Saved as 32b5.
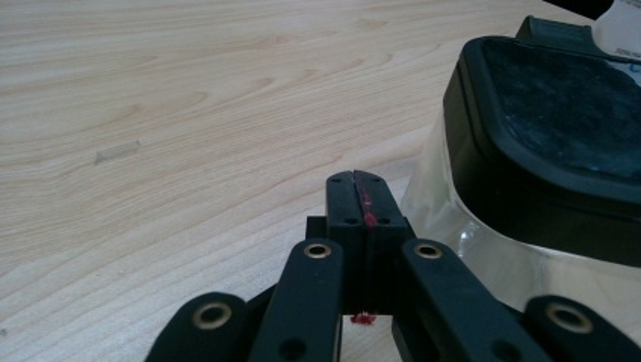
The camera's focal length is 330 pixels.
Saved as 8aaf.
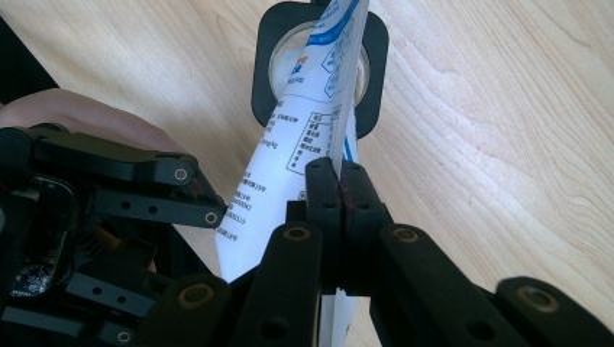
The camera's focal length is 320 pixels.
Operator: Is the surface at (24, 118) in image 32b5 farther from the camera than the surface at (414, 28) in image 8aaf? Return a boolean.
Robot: False
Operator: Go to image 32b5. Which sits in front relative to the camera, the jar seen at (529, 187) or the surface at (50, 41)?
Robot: jar seen at (529, 187)
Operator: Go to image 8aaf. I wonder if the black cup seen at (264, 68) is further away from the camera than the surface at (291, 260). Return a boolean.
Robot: True
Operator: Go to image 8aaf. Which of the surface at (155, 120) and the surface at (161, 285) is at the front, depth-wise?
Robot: surface at (161, 285)
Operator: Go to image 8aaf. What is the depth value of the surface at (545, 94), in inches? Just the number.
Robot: 10.1
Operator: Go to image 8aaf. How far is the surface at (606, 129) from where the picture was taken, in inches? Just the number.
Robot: 10.2
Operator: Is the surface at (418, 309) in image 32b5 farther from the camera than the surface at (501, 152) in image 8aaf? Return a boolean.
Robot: False
